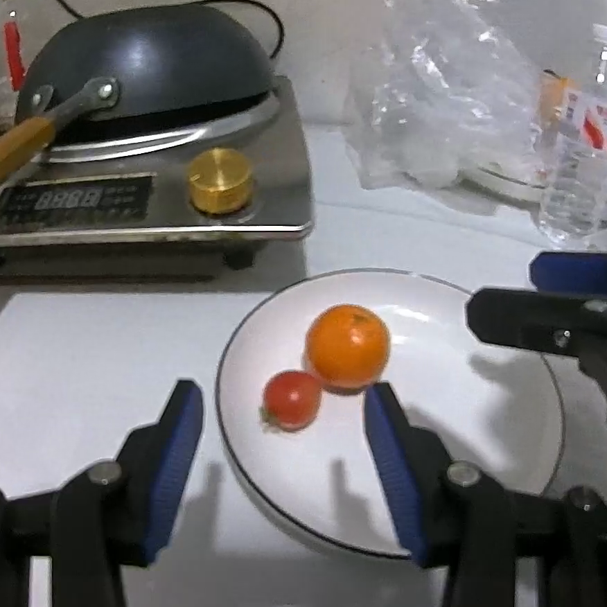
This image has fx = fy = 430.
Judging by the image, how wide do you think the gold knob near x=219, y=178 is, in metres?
About 0.037 m
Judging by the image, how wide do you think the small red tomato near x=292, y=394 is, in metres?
About 0.027 m
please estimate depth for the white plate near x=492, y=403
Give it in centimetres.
About 20.9 cm
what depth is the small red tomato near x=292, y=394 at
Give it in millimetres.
About 192 mm
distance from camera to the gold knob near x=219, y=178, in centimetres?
About 23.6 cm
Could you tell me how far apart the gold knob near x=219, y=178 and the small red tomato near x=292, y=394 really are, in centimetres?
About 12.7 cm
